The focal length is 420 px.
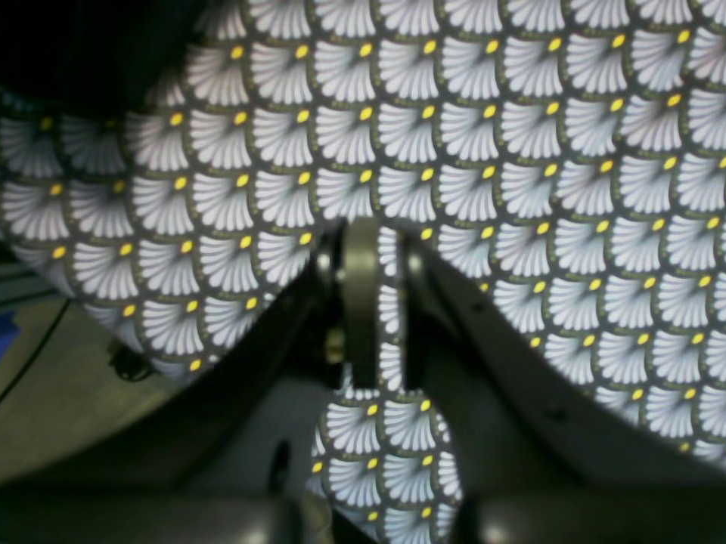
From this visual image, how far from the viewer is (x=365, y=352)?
97 millimetres

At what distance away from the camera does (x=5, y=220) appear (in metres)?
0.192

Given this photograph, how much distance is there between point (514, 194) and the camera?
0.625 feet

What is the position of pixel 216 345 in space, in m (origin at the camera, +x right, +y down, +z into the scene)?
(-0.068, 0.035, 0.199)

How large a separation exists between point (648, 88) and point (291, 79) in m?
0.162

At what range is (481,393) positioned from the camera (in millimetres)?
68

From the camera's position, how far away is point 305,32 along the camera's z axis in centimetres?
18.1

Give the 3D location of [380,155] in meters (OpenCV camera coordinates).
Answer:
(0.008, -0.053, 0.189)

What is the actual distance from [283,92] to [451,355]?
15.2cm

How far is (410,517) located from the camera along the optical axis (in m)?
0.214

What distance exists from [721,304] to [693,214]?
0.050 meters

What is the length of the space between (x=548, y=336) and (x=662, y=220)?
0.254ft

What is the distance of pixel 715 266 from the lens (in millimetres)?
194

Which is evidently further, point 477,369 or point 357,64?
point 357,64

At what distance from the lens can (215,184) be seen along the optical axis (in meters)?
0.190

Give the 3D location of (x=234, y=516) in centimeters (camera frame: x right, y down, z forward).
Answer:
(-1.1, 2.2, 3.8)

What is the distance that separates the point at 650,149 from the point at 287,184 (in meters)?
0.169

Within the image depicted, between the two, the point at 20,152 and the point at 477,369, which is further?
the point at 20,152

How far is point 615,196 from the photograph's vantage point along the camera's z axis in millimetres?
190

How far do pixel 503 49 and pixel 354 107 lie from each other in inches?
2.80

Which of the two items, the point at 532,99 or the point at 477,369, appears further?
the point at 532,99
